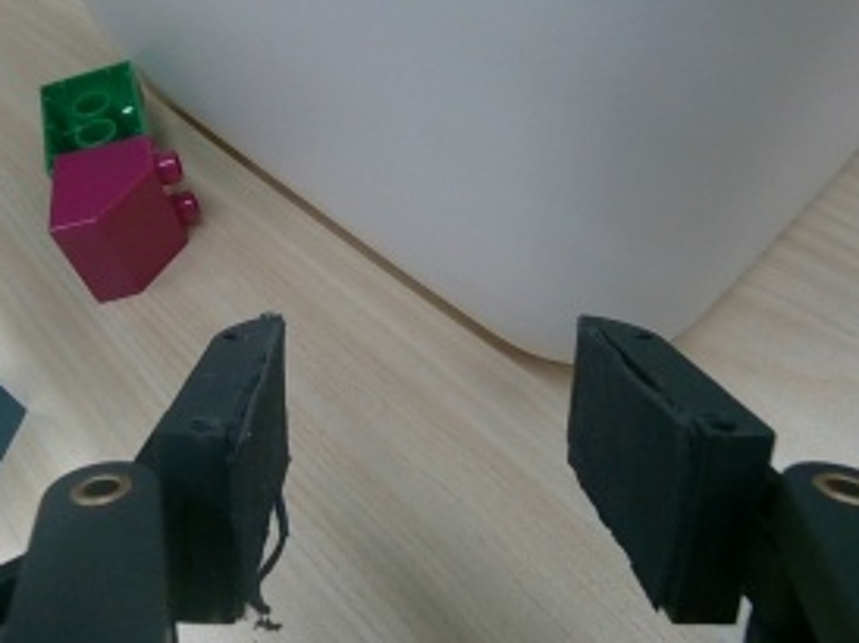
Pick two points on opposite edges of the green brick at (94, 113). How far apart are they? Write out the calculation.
Actual size ≈ 3.1 cm
Edge pixels: (45, 128), (138, 100)
Size in the image = √((138 - 45)² + (128 - 100)²) = 97 px
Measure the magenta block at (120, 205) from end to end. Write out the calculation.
Actual size ≈ 4.2 cm
Edge pixels: (106, 146), (140, 290)
Size in the image = √((140 - 106)² + (290 - 146)²) = 148 px
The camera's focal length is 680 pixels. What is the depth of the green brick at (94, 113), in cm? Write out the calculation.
Distance from the camera = focal length × actual size / size in the image = 680 × 3.1 / 97 = 21.7 cm
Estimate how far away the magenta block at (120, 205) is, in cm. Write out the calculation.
Distance from the camera = focal length × actual size / size in the image = 680 × 4.2 / 148 = 19.3 cm
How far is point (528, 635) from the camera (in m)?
0.139
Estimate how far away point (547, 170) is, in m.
0.117
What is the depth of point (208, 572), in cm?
7.5
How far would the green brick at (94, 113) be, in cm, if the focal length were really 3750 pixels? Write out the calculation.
Distance from the camera = focal length × actual size / size in the image = 3750 × 3.1 / 97 = 119.8 cm
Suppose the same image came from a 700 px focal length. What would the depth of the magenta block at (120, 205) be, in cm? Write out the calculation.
Distance from the camera = focal length × actual size / size in the image = 700 × 4.2 / 148 = 19.9 cm
